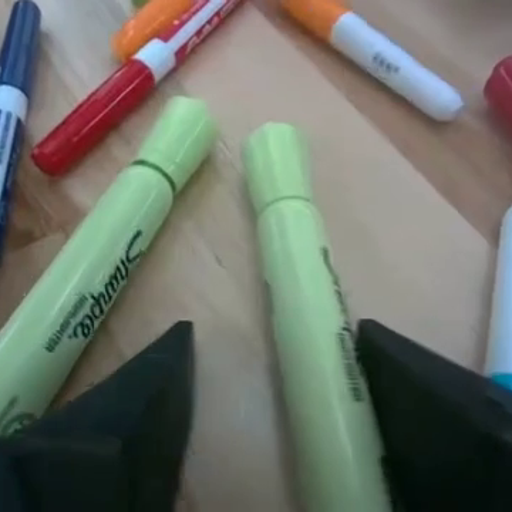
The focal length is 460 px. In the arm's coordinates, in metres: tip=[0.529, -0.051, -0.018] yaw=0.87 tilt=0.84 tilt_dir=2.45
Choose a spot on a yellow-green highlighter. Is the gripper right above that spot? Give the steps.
Yellow-green highlighter: pixel (309, 327)
Spot straight below the gripper: (276, 336)
Offset right in the picture: about 0.005 m
Offset up in the picture: about -0.005 m
Picture right, in the arm's axes = (cos(yaw), sin(yaw)) = (cos(0.87), sin(0.87)) = (0.645, 0.764)
Picture up, in the arm's axes = (-sin(yaw), cos(yaw)) = (-0.764, 0.645)
Move = offset right * picture right + offset up * picture up = 0.005 * (0.645, 0.764) + (-0.005) * (-0.764, 0.645) = (0.007, 0.001) m
Goal = tip + move = (0.529, -0.051) + (0.007, 0.001) = (0.536, -0.050) m
Length of the move = sqrt(0.007^2 + 0.001^2) = 0.007 m
Lined up (within 0.02 m)? 0.007 < 0.02, so yes
